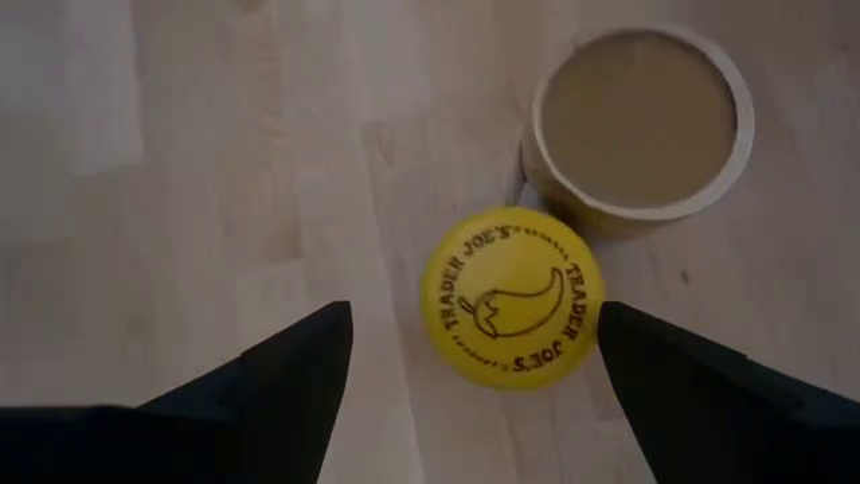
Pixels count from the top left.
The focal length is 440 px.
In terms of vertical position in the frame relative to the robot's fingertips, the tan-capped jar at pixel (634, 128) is further up.
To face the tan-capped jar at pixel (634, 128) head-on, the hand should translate 1.8 inches right and 1.7 inches up.
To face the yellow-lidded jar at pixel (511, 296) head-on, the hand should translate 0.4 inches right and 0.1 inches up.
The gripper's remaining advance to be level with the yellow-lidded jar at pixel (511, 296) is 0.2 inches.
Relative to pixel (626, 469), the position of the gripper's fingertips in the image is higher.
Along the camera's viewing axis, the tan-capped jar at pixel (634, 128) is 4.9 inches out.
